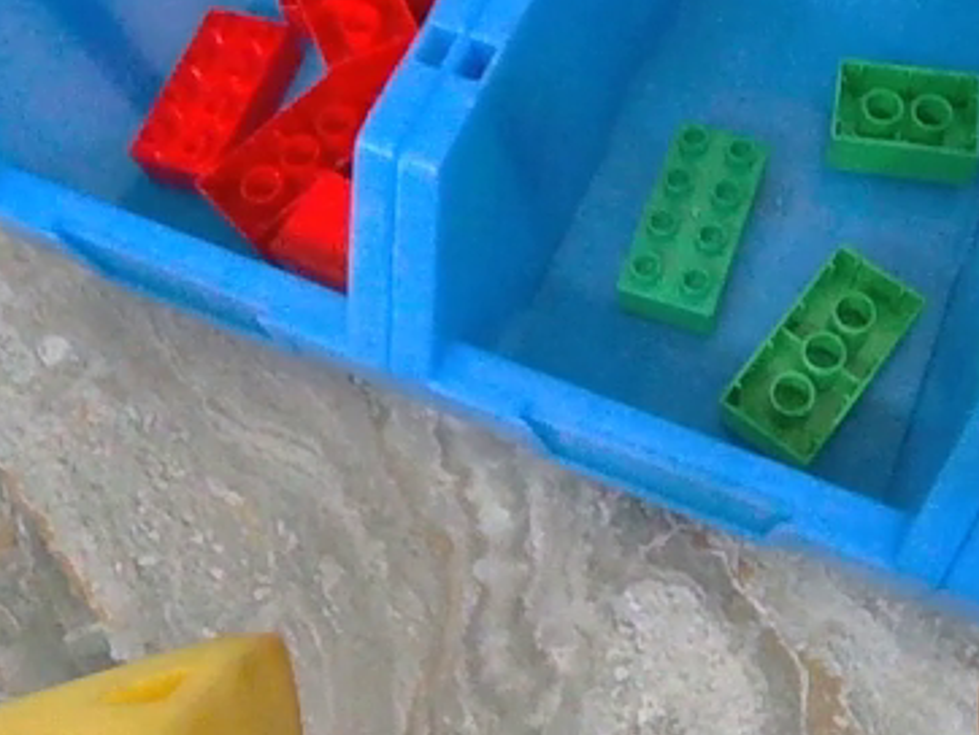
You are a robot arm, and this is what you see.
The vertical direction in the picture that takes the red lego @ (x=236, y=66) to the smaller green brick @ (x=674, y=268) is down.
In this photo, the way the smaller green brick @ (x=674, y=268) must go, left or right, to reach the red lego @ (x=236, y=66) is left.
